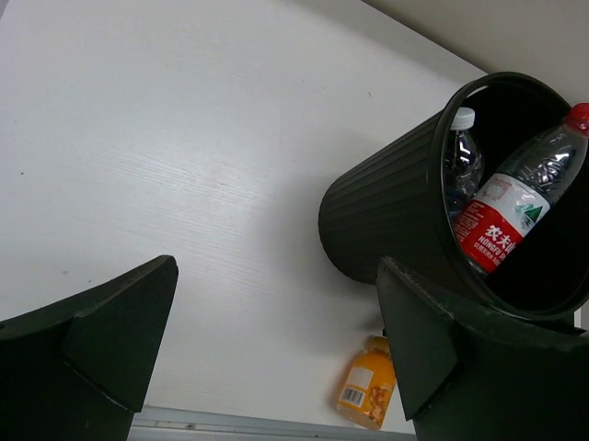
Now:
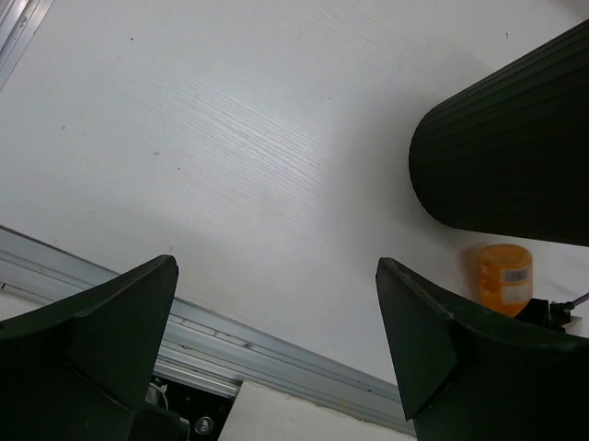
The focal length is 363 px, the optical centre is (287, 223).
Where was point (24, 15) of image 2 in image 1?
out of view
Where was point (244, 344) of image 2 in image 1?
[186, 426]
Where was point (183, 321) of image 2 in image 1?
hidden
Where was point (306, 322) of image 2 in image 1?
[242, 390]
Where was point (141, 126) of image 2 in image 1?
[49, 249]
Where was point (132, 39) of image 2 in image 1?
[27, 171]
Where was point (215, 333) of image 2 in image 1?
[156, 423]
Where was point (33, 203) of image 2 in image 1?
out of view
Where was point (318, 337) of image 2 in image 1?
[257, 401]
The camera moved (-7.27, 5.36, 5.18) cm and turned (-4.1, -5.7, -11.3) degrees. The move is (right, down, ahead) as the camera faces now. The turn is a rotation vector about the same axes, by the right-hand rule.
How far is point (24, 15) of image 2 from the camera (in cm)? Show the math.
In image 1: out of view, so can't triangulate
Depth by eye ≈ 35.7 cm
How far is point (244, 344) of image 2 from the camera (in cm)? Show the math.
In image 1: (186, 426)
Lens distortion: small
With the camera's turn undone = (186, 426) rotated by (4.1, 5.7, 11.3) degrees = (194, 370)
Shift in x = 194 − 244 = -50 px
Pixels from centre = 194 − 287 = -93 px
Depth = (focal length × move right − pixels from centre × move ahead) / shift = (363 × (-7.27) − (-93) × 5.18) / (-50) = (-2639.01 − (-481.74)) / (-50) = -2157.27 / (-50) = 43.1 cm
